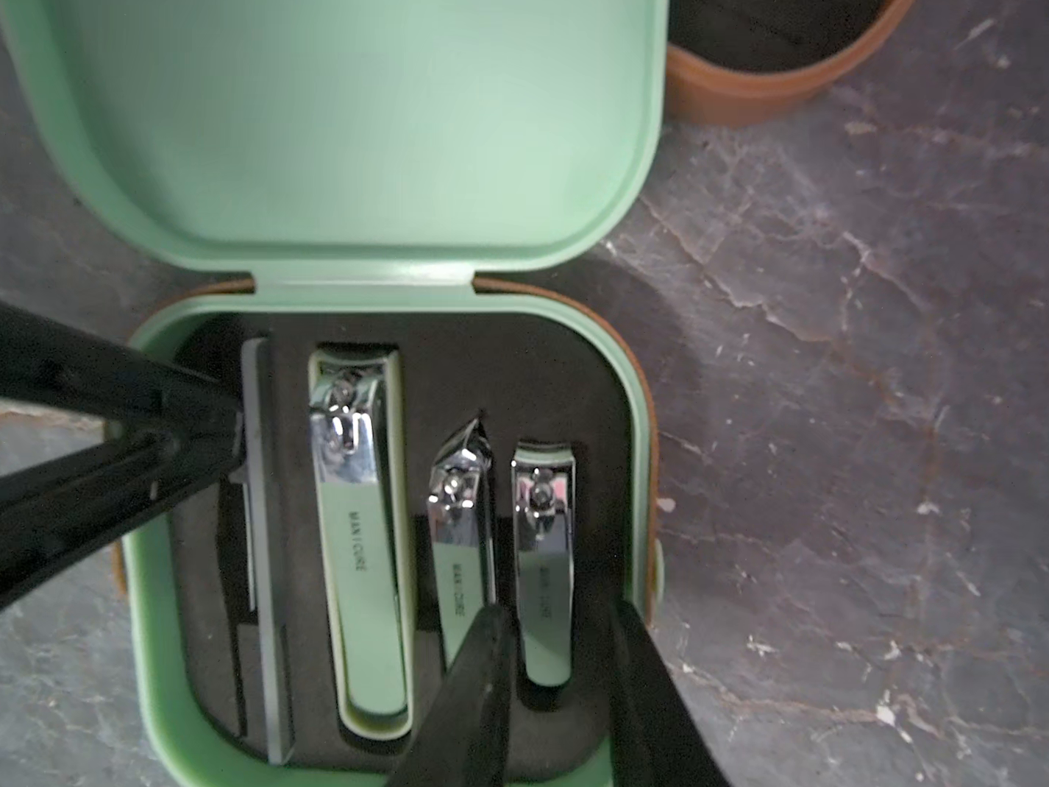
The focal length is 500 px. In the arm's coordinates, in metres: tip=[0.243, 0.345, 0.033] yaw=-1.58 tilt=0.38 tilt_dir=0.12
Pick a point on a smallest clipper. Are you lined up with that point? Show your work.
Smallest clipper: at (540, 517)
Spot straight below the gripper: (567, 613)
Offset right in the image ≈ -0.006 m
Offset up in the image ≈ 0.020 m
Image right, in the arm's axes = (cos(yaw), sin(yaw)) = (cos(-1.58), sin(-1.58)) = (-0.009, -1.000)
Image up, in the arm's axes = (-sin(yaw), cos(yaw)) = (1.000, -0.009)
Move = offset right × image right + offset up × image up = -0.006 × (-0.009, -1.000) + 0.020 × (1.000, -0.009) = (0.020, 0.006) m
New position = tip + move = (0.243, 0.345) + (0.020, 0.006) = (0.263, 0.351) m
Length of the move = √(0.020² + 0.006²) = 0.021 m
Lined up (within 0.02 m)? 0.021 ≥ 0.02, so no
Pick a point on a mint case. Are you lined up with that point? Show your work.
Mint case: at (146, 623)
Spot straight below the gripper: (567, 613)
Offset right in the image ≈ -0.094 m
Offset up in the image ≈ -0.006 m
Image right, in the arm's axes = (cos(yaw), sin(yaw)) = (cos(-1.58), sin(-1.58)) = (-0.009, -1.000)
Image up, in the arm's axes = (-sin(yaw), cos(yaw)) = (1.000, -0.009)
Move = offset right × image right + offset up × image up = -0.094 × (-0.009, -1.000) + (-0.006) × (1.000, -0.009) = (-0.005, 0.094) m
New position = tip + move = (0.243, 0.345) + (-0.005, 0.094) = (0.238, 0.439) m
Length of the move = √((-0.005)² + 0.094²) = 0.094 m
Lined up (within 0.02 m)? 0.094 ≥ 0.02, so no
